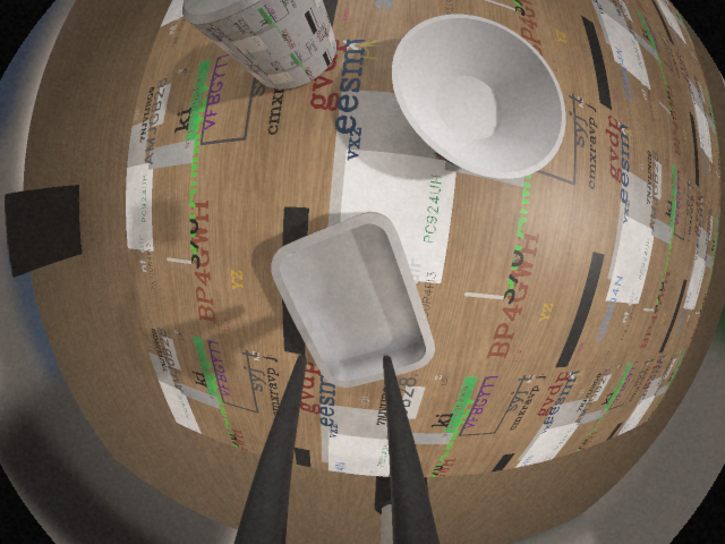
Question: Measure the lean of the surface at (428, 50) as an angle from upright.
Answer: around 37°

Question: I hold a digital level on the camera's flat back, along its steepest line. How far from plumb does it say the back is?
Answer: around 74°

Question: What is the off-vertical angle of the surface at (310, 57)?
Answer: around 0°

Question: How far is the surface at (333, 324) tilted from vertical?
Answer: around 90°

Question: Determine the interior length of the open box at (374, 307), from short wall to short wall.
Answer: around 11.0 cm

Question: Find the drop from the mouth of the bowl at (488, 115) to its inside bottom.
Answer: around 4.0 cm

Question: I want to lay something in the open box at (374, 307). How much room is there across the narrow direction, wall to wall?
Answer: around 7.8 cm

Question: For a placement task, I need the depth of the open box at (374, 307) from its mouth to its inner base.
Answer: around 2.6 cm

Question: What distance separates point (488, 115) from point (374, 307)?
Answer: around 18.0 cm

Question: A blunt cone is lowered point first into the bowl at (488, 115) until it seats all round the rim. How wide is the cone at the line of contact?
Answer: around 11.7 cm

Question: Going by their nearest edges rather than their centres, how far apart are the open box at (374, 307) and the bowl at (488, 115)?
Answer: around 5.2 cm

